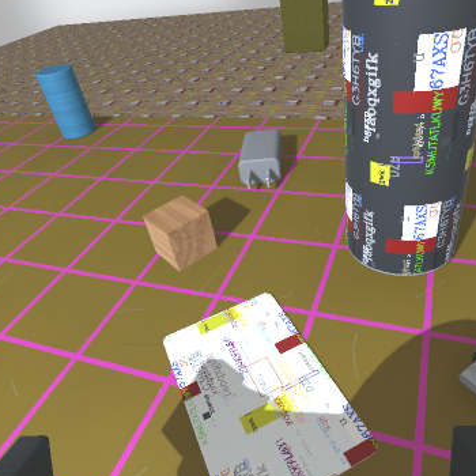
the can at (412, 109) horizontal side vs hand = right
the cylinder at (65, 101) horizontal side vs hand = left
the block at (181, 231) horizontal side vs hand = left
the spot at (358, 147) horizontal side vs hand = right
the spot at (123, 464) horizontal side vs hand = left
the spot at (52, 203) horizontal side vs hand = left
